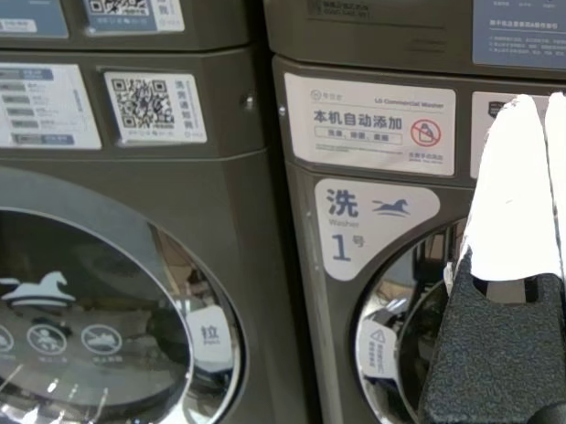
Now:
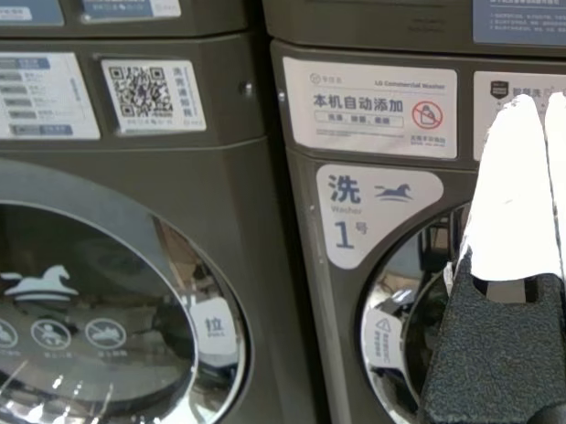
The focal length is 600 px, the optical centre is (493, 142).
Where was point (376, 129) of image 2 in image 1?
[375, 145]
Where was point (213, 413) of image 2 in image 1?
[206, 418]
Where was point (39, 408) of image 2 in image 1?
[34, 411]
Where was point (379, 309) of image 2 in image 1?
[374, 319]
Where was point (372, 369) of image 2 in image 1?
[365, 377]
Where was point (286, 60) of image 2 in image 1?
[288, 76]
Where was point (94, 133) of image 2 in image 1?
[95, 143]
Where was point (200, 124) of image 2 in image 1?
[201, 136]
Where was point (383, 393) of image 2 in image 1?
[375, 401]
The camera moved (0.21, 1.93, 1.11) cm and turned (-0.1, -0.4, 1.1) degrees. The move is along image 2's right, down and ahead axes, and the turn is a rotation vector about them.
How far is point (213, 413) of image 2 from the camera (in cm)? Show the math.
In image 1: (206, 418)
Lens distortion: small
Without the rotation = (206, 418) rotated by (0.1, 0.4, -1.1) degrees = (217, 421)
Disparity in y = 421 − 413 = 8 px, too small to triangulate
Depth ≈ 89.9 cm
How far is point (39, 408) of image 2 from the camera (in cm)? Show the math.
In image 1: (34, 411)
Lens distortion: small
Without the rotation = (34, 411) rotated by (0.1, 0.4, -1.1) degrees = (46, 417)
Disparity in y = 417 − 408 = 9 px, too small to triangulate
Depth ≈ 89.6 cm
